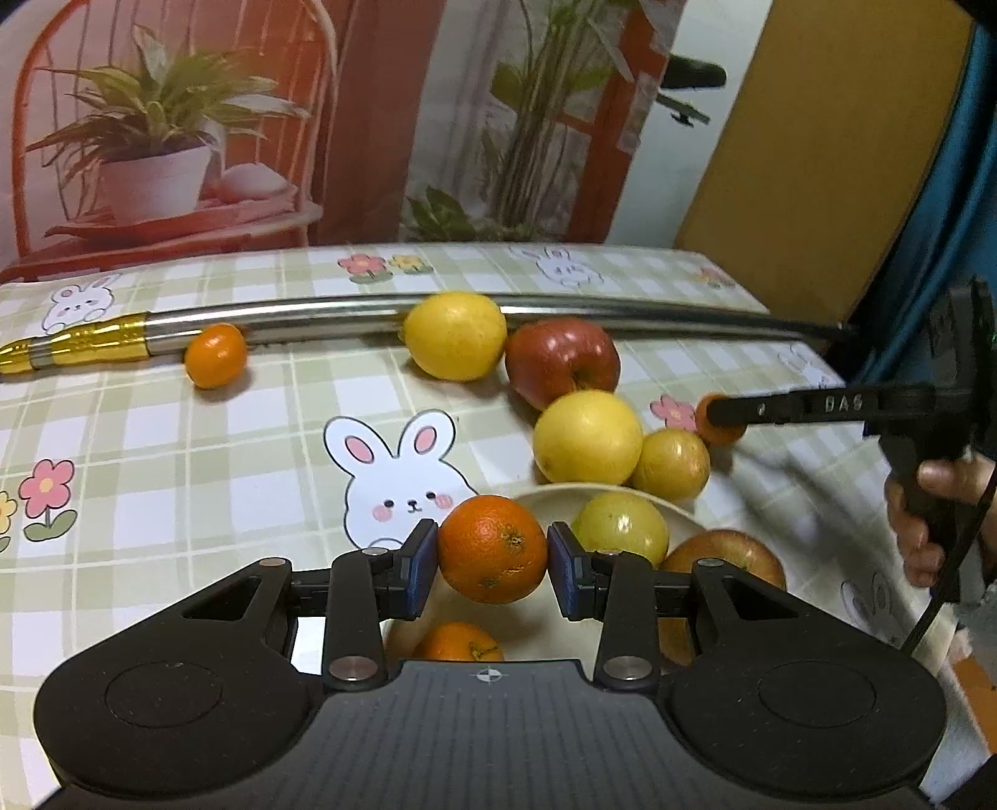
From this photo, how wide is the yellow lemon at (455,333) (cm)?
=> I'd say 6.1 cm.
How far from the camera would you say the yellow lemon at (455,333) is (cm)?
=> I'd estimate 25.8 cm.
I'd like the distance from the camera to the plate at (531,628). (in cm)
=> Looks like 18.4 cm.
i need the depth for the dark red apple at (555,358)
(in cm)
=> It's 25.1 cm away.
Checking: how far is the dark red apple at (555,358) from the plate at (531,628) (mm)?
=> My estimate is 140 mm.
